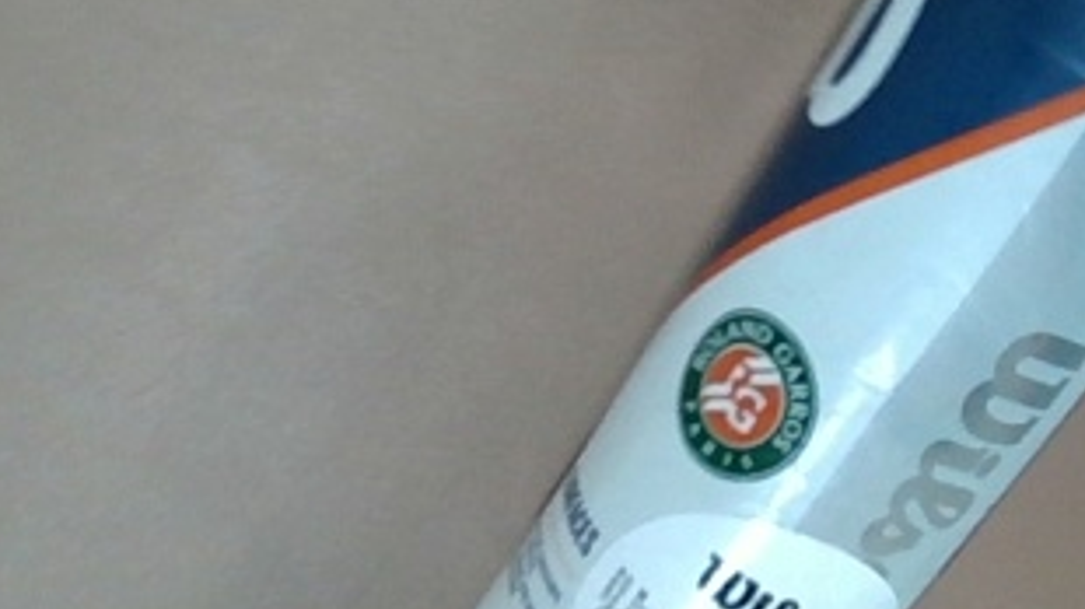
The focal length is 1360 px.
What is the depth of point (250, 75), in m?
0.285
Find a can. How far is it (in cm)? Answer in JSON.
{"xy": [1030, 131], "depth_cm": 20.9}
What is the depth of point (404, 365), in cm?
31.4
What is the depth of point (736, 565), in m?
0.246
